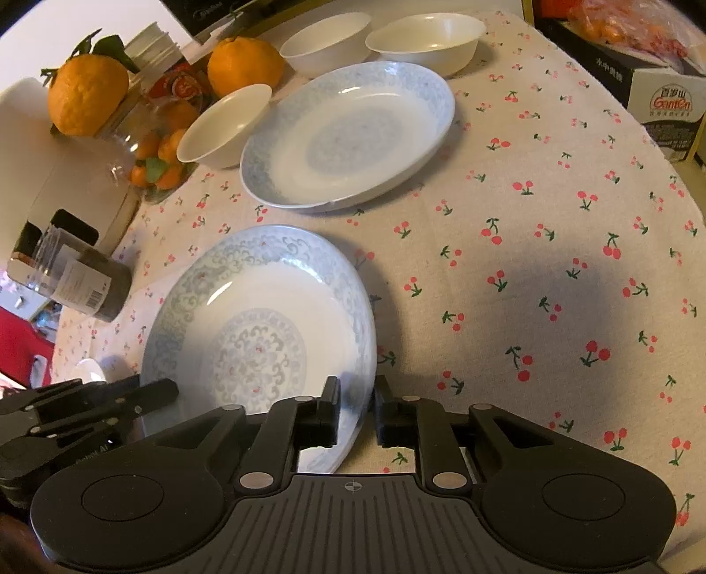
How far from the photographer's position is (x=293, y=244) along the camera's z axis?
0.18m

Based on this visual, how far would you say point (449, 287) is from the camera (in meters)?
0.18

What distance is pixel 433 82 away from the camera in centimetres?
21.3

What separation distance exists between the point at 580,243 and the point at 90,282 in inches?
16.35

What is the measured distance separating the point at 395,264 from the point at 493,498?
158 millimetres

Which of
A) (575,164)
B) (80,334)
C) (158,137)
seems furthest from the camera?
(80,334)

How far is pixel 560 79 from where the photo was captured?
0.647 ft

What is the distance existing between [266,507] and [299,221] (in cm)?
21.3

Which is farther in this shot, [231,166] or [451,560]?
[231,166]

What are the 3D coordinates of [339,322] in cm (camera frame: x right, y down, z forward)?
(-0.7, 0.9, 16.9)

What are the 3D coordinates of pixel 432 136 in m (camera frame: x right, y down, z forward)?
(0.057, -0.122, 0.214)

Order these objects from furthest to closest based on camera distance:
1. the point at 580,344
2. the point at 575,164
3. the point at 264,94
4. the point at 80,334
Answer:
the point at 80,334
the point at 264,94
the point at 575,164
the point at 580,344

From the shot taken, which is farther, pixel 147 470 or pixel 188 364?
pixel 188 364

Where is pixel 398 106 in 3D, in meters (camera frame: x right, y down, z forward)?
(0.038, -0.169, 0.243)

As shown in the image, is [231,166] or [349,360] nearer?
[349,360]

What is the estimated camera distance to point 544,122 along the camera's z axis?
0.628 feet

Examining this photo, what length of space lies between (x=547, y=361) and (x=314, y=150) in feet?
0.78

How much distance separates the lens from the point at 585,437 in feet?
0.40

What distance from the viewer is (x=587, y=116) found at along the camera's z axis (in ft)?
0.58

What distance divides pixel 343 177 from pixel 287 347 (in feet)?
0.45

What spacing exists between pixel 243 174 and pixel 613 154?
28.4 centimetres

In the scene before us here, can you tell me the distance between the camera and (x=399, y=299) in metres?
0.19

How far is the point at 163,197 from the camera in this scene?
336 millimetres
